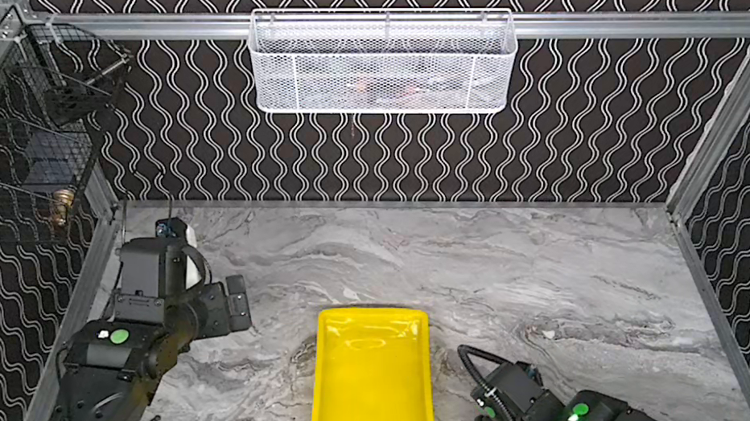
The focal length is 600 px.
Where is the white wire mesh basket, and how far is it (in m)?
(356, 51), 0.606 m
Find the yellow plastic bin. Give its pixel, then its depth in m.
(373, 395), 0.971 m
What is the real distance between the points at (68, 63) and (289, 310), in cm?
56.0
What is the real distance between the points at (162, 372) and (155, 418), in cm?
42.4
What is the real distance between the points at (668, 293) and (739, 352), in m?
0.158
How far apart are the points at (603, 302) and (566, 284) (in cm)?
7.2
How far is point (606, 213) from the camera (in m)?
1.222
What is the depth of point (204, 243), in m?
1.170
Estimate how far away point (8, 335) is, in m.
0.937
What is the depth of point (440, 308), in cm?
107.3
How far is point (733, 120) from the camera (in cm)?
107.1
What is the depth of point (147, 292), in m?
0.582
